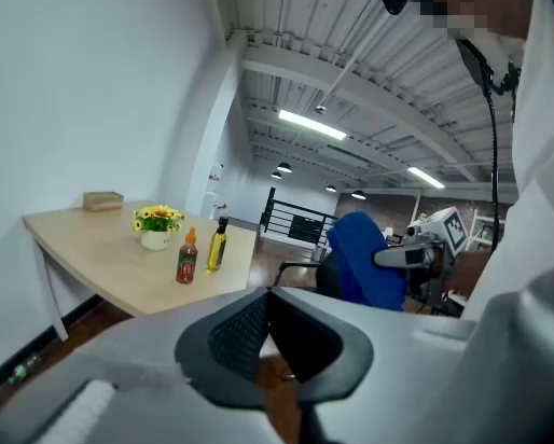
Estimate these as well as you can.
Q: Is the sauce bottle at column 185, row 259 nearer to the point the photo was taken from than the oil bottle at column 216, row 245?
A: Yes
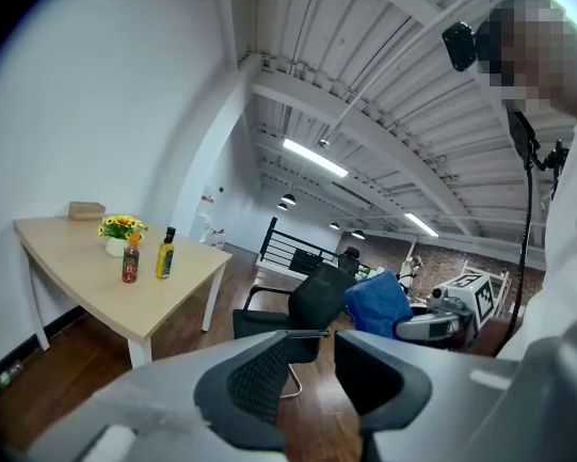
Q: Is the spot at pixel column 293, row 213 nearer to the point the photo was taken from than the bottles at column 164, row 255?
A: No
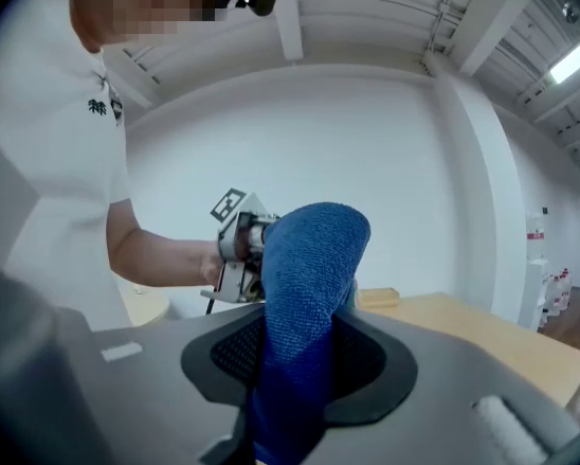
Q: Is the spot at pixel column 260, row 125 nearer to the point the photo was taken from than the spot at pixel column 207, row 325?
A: No
